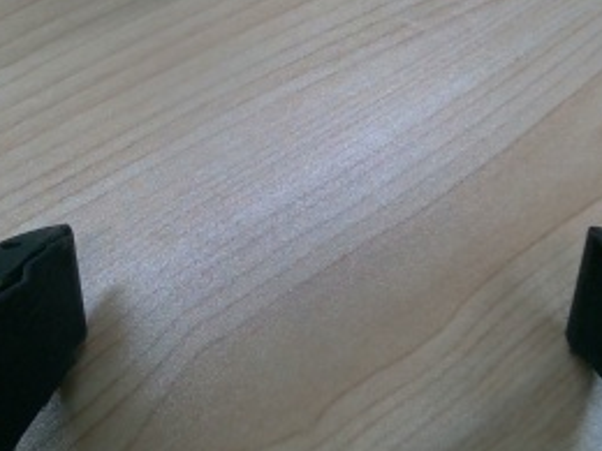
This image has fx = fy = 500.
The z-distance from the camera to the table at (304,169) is 0.11 m.
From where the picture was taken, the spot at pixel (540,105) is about 0.12 m away.
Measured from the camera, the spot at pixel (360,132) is 0.12 m away.
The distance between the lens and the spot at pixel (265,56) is 0.13 m.
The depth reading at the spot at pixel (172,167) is 0.11 m.
